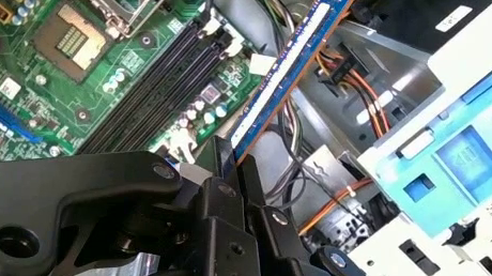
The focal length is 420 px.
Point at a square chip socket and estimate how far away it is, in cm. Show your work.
Position in the image: (67, 40)
Edge pixels: (45, 21), (96, 62)
Apparent size = sqrt((96 - 45)^2 + (62 - 21)^2) = 65 px
True size ≈ 4.3 cm
Distance = focal length * true size / apparent size = 420 * 4.3 / 65 = 27.8 cm
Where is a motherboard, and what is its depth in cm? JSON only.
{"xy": [25, 40], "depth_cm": 29.5}
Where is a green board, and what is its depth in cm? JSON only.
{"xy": [61, 109], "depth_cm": 31.9}
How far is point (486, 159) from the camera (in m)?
0.18
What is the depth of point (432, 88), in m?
0.18
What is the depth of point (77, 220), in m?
0.09
